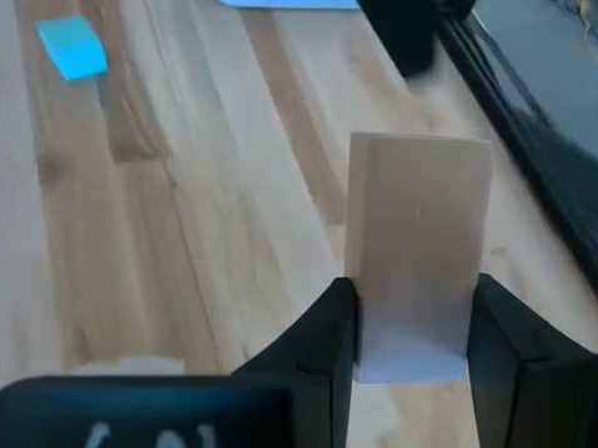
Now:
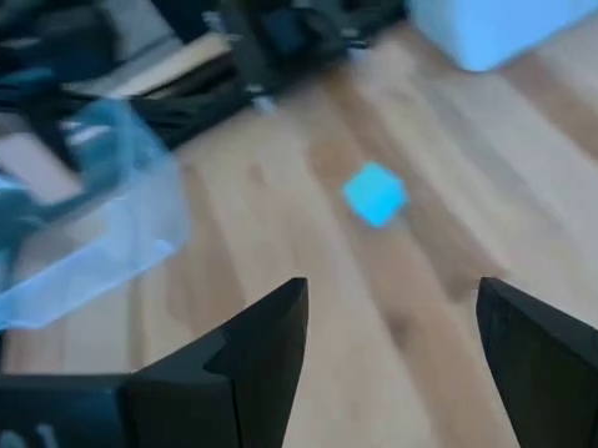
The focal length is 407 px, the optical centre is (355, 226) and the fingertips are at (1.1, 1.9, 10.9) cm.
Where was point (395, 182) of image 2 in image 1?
[100, 46]
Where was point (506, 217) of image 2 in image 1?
[191, 115]
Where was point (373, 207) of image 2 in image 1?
[68, 59]
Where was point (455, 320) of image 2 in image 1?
[111, 177]
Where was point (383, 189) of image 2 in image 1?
[87, 47]
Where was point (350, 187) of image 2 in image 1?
[47, 27]
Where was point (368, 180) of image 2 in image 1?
[73, 30]
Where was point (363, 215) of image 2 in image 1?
[54, 61]
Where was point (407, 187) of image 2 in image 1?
[112, 56]
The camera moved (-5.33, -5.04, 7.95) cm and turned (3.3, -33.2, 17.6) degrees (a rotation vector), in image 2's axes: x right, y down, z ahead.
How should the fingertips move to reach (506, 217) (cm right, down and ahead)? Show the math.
Match in image 1: (191, 115)
Lens distortion: small
Without the rotation = (191, 115) rotated by (-3.3, 33.2, -17.6) degrees = (413, 162)
Disparity in x = 413 − 506 = -93 px
Pixels from centre = 413 − 355 = 58 px
Depth = (focal length × move right − pixels from centre × move ahead) / disparity = (407 × (-5.33) − 58 × 7.95) / (-93) = (-2169.31 − 461.1) / (-93) = -2630.41 / (-93) = 28.3 cm
Right of the camera = (x − centre x) × depth / focal length = (506 − 355) × 28.3 / 407 = 10.5 cm
Down from the camera = (y − centre y) × depth / focal length = (217 − 226) × 28.3 / 407 = -0.6 cm
Offset = (right, down, depth) − fingertips = (10.5, -0.6, 28.3) − (1.1, 1.9, 10.9) = (9.4, -2.5, 17.4) cm
Would closing now pinch that exact spot? no
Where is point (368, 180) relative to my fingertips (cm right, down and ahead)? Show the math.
Match in image 1: (73, 30)
Lens distortion: too large to triangulate
Depth ≈ 29.4 cm
Right of the camera = (x − centre x) × depth / focal length = (368 − 355) × 29.4 / 407 = 0.9 cm
Down from the camera = (y − centre y) × depth / focal length = (180 − 226) × 29.4 / 407 = -3.3 cm
Offset = (right, down, depth) − fingertips = (0.9, -3.3, 29.4) − (1.1, 1.9, 10.9) = (-0.2, -5.2, 18.5) cm
Would closing now pinch that exact spot? no
